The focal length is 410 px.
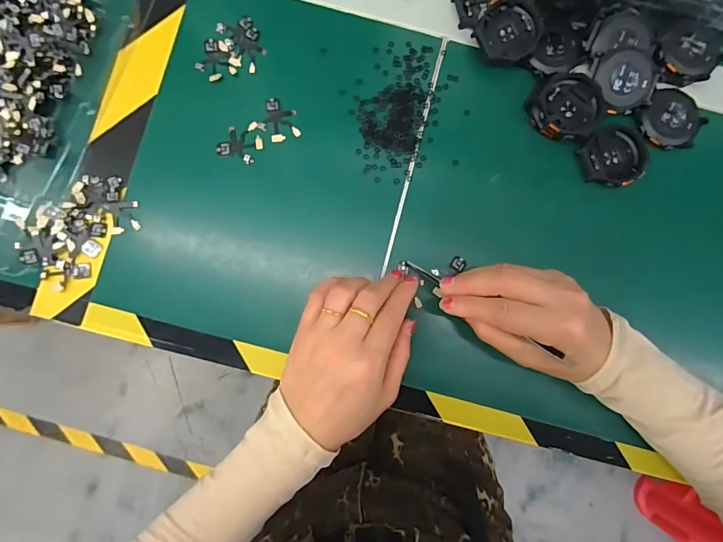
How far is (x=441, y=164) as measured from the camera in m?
0.324

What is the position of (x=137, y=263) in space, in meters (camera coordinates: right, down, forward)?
(-0.170, -0.005, 0.327)

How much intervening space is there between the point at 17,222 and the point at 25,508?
1.160 m

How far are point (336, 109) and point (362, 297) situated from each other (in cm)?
16.0

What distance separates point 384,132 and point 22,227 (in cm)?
27.8

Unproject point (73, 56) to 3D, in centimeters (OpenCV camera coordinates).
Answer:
(-22.3, -16.9, 34.0)

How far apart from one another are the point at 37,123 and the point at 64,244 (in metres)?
0.096

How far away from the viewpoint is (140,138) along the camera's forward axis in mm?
339

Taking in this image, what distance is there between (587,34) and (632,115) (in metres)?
0.076

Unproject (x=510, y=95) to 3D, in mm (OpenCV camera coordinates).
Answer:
(124, -145, 325)

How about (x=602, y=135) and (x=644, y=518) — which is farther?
(x=644, y=518)

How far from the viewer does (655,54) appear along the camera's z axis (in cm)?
30.7

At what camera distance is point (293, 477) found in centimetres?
27.7

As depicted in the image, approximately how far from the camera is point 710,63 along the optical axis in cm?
30.7

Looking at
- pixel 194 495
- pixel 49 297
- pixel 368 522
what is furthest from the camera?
pixel 368 522

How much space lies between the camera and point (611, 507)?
1029 mm

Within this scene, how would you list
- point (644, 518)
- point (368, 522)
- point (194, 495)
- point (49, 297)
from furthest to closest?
1. point (644, 518)
2. point (368, 522)
3. point (49, 297)
4. point (194, 495)

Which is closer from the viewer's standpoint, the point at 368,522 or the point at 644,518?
the point at 368,522

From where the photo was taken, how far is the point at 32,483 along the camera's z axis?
3.614ft

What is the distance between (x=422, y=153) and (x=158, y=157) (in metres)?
0.209

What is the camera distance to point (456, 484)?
17.59 inches

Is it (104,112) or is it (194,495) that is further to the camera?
(104,112)

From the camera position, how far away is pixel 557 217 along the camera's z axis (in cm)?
32.0
